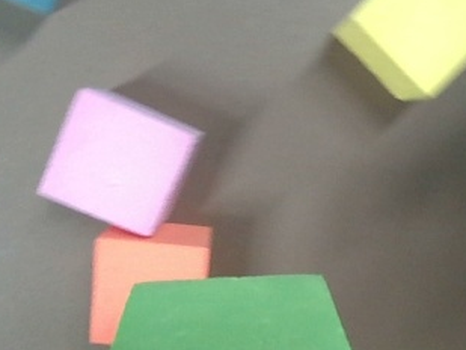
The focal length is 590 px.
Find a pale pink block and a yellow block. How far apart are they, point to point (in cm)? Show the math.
Pale pink block: at (121, 159), depth ~ 30.4 cm
Yellow block: at (436, 11), depth ~ 30.1 cm
Offset in the image plane ~ 18.0 cm
Depth offset = 30.4 - 30.1 = 0.3 cm
Straight-line distance = sqrt(offset in the image plane**2 + depth offset**2) = sqrt(18.0**2 + 0.3**2) = 18.0 cm
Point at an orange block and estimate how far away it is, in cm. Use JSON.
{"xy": [174, 254], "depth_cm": 31.2}
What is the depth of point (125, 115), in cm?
30.0
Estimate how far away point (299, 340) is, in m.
0.144
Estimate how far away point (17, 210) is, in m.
0.365
